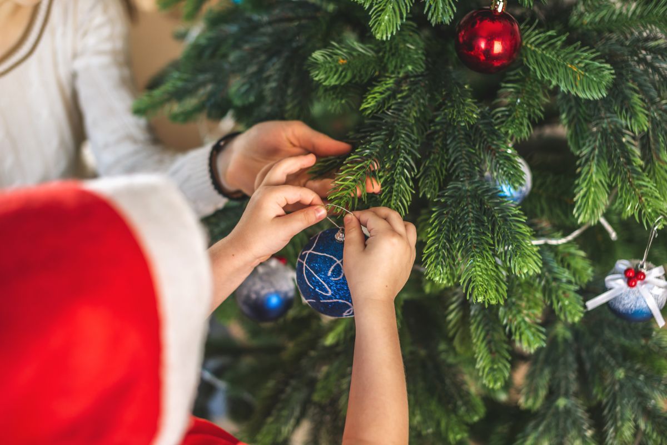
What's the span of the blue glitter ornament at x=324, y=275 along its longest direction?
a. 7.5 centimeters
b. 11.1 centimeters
a
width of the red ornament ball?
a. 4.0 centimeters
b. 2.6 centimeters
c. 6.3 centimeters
c
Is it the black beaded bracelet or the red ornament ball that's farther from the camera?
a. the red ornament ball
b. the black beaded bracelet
b
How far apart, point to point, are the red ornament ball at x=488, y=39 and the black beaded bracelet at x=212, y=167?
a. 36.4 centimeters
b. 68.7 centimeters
a
